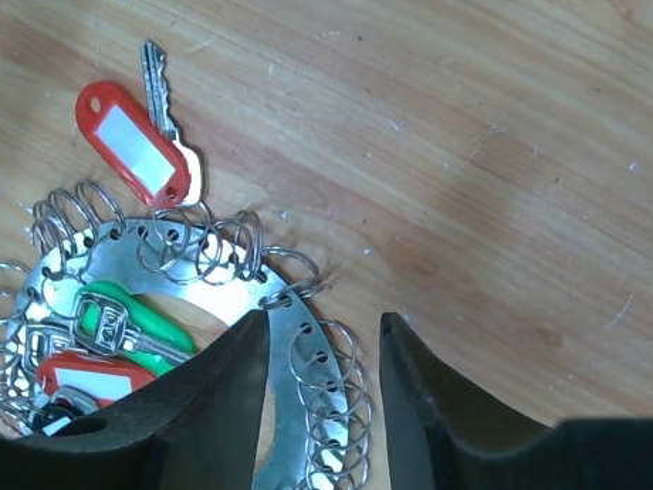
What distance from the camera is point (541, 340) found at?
0.565 ft

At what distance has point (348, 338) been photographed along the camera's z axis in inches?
7.37

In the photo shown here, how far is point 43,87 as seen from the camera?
0.19 m

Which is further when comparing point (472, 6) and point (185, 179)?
point (185, 179)

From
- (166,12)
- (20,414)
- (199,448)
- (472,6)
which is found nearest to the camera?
(199,448)

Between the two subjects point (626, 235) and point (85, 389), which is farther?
point (85, 389)

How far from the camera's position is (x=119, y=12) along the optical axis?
0.18 meters

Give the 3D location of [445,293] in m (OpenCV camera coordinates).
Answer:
(0.038, 0.016, 0.176)

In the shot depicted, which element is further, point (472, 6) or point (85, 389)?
point (85, 389)

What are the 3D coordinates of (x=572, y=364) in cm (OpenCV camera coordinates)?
(7.8, 3.8, 17.2)

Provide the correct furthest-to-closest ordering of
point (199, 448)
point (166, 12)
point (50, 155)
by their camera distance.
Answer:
point (50, 155) > point (166, 12) > point (199, 448)

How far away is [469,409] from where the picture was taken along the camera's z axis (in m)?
0.08

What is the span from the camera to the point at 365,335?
7.35 inches

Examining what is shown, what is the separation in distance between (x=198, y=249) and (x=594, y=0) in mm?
141

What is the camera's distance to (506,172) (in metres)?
0.16

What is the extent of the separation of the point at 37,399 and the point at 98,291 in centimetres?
5.6

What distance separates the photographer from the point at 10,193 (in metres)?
0.21

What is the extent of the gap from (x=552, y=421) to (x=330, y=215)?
0.328 ft

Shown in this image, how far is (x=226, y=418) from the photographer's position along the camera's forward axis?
97 millimetres

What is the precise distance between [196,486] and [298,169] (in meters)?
0.12

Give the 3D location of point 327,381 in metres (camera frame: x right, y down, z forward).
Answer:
(0.000, 0.047, 0.191)

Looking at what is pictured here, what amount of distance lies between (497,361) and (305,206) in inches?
3.16

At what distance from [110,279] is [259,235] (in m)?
0.06
